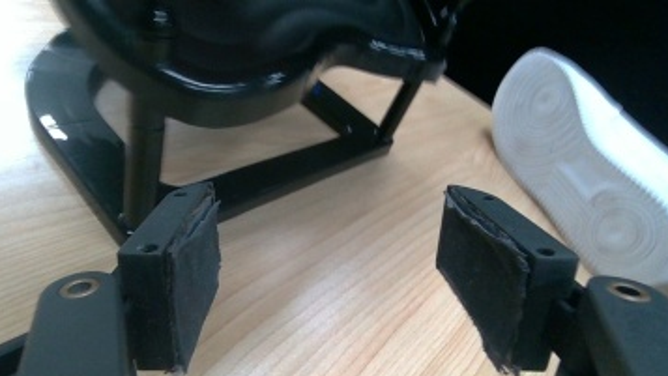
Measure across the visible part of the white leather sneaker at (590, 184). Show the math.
Actual size ≈ 11.8 cm
Edges: (554, 221), (645, 130)
Size in the image = √((645 - 554)² + (221 - 130)²) = 129 px
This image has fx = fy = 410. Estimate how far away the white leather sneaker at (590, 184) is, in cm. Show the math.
Depth = focal length · actual size / size in the image = 410 · 11.8 / 129 = 37.5 cm
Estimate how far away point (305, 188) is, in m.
0.31
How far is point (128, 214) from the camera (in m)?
0.21
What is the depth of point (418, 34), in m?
0.31
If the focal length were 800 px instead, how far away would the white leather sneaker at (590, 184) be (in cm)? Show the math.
Depth = focal length · actual size / size in the image = 800 · 11.8 / 129 = 73.2 cm
